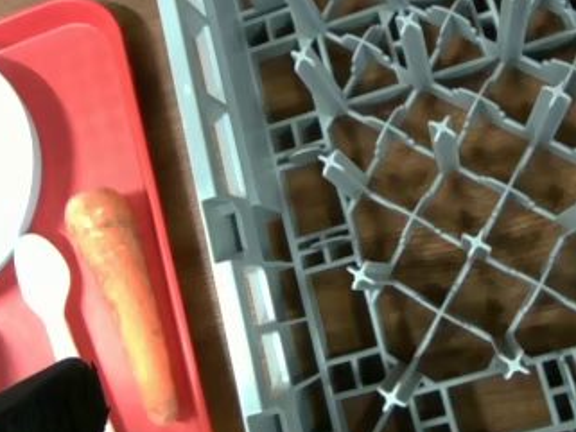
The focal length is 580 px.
(1) If a marble started at the carrot and rolled straight toward the right edge of the photo, would it cross the photo's centre line?
Solution: Yes.
(2) With pixel columns counted from the left edge, is the centre column minus the carrot's column positive or negative?
Solution: Positive.
(3) Bucketing x into two bins where bin 0 is the left half, which does the part of the red tray at pixel (56, 49) fall in, column 1 or column 0?
Solution: Column 0.
(4) Would a gripper nudging the red tray at pixel (56, 49) straight to the image's vertical midline push it right or left?
Solution: Right.
